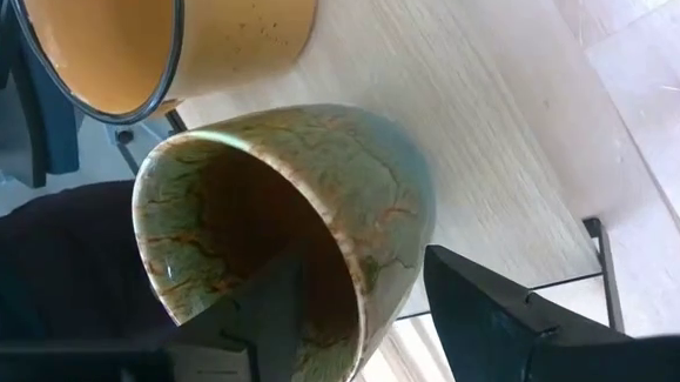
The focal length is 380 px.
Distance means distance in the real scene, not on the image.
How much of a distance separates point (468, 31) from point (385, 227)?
109 millimetres

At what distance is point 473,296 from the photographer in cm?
7.7

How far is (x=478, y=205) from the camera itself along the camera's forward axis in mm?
200

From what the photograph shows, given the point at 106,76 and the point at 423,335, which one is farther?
the point at 423,335

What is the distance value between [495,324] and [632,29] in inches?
7.25

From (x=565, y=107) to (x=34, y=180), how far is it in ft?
5.30

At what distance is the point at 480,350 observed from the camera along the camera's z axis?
76 millimetres

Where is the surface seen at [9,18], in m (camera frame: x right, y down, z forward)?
(-0.396, -0.207, 0.440)

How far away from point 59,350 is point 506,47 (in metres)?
0.23

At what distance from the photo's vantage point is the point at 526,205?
0.19 m

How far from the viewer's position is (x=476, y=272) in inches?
3.37

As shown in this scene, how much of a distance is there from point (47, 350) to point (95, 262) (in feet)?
2.12

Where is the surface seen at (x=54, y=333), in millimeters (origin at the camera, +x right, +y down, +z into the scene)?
(-400, 199, 514)

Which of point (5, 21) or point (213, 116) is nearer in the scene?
point (213, 116)

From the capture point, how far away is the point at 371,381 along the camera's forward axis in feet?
1.14

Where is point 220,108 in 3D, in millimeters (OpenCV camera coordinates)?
(-84, -57, 264)

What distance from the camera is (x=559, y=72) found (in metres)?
0.20

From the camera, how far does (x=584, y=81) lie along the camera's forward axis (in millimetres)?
197

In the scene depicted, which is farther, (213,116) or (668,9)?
(213,116)

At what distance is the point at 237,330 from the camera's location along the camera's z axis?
6.0 cm

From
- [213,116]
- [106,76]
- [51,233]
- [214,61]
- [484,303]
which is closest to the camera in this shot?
[484,303]

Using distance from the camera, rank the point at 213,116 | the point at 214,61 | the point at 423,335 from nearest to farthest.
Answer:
the point at 214,61 → the point at 213,116 → the point at 423,335

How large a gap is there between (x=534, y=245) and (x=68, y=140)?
61.16 inches
